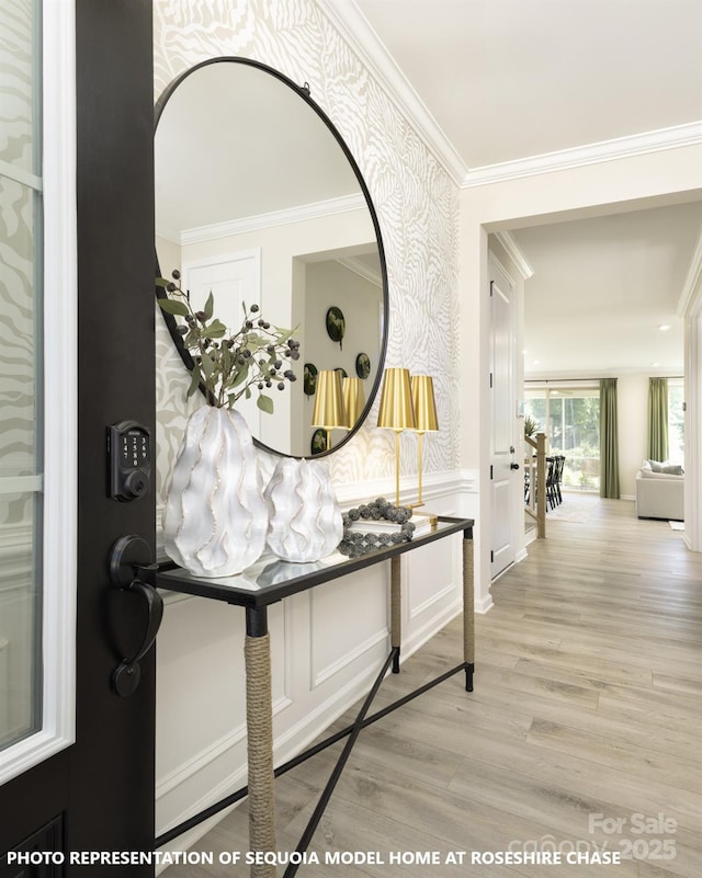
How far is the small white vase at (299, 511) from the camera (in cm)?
136.1
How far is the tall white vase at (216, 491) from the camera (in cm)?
115.5
